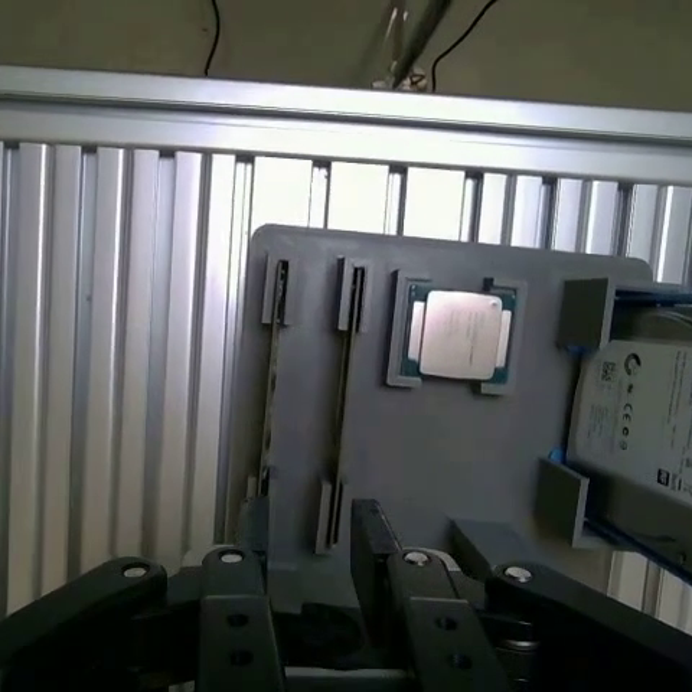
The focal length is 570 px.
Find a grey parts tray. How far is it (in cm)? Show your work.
Pixel: (443, 450)
Endpoints: (234, 393), (566, 423)
Span in pixels = sqrt((566 - 234)^2 + (423 - 393)^2) = 333 px
True span: about 17.4 cm
Depth = focal length * true span / span in pixels = 570 * 17.4 / 333 = 29.8 cm
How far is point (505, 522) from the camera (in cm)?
29.9
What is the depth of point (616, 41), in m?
1.12
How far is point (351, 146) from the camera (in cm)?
29.2
